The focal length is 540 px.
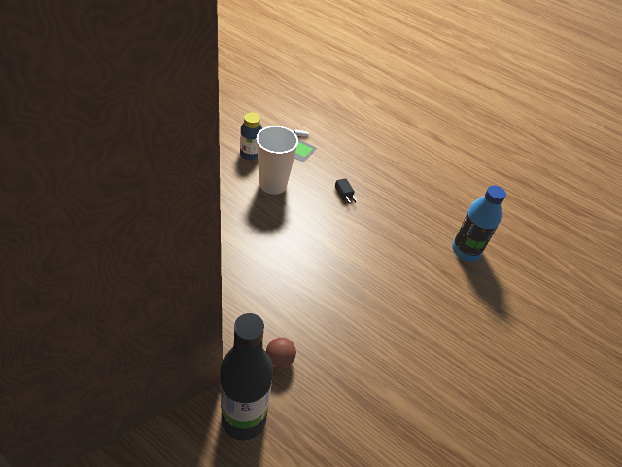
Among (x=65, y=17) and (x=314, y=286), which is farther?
(x=314, y=286)

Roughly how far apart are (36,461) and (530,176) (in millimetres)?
988

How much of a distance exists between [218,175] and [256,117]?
0.571 meters

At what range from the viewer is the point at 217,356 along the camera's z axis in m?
0.677

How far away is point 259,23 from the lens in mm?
1388

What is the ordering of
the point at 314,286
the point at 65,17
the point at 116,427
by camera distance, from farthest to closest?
1. the point at 314,286
2. the point at 116,427
3. the point at 65,17

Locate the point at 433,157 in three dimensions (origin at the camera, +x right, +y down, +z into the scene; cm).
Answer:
(25.6, -15.9, 111.4)

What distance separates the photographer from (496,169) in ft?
3.643

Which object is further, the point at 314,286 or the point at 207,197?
the point at 314,286

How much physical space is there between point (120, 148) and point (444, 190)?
785 millimetres

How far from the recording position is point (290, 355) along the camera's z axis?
73.8 centimetres

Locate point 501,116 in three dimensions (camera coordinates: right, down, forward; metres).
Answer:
(0.440, -0.271, 1.241)

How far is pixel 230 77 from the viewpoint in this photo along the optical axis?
1.216m

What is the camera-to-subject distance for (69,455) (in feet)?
2.076

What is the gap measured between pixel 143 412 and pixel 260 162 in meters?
0.456

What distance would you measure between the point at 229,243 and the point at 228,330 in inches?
6.54

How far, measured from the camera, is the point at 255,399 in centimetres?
60.2

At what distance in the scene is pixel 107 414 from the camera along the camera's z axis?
2.027 ft

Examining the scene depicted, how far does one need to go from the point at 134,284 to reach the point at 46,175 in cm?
15.6

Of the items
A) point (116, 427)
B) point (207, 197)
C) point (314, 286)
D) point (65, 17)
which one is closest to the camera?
point (65, 17)

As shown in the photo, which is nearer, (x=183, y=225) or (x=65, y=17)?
(x=65, y=17)

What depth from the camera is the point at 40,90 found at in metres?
0.312

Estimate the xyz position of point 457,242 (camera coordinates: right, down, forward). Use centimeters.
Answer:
(25.4, 1.6, 93.1)
